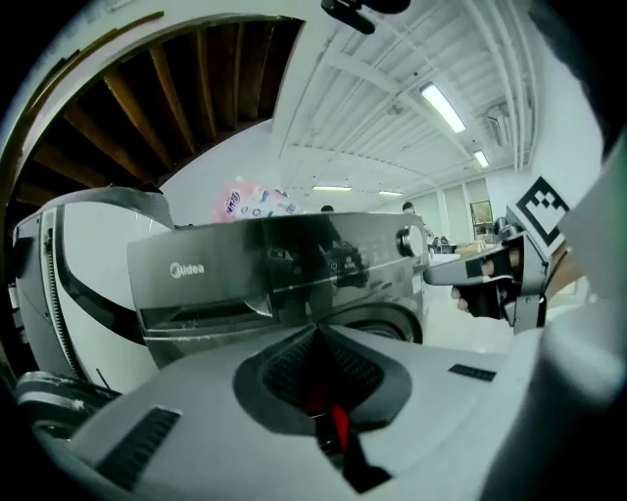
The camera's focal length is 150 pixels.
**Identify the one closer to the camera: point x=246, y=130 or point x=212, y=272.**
point x=212, y=272

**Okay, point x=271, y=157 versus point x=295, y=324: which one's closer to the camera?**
point x=295, y=324

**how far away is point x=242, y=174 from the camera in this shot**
1.43 meters

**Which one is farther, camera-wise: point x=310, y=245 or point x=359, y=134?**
point x=359, y=134

